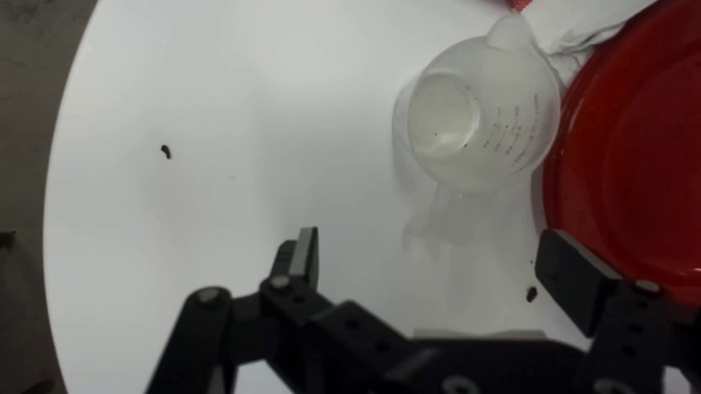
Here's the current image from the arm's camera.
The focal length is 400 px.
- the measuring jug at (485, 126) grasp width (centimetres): 11
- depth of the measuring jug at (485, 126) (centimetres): 29
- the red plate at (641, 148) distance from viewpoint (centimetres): 29
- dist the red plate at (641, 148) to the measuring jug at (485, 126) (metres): 0.11
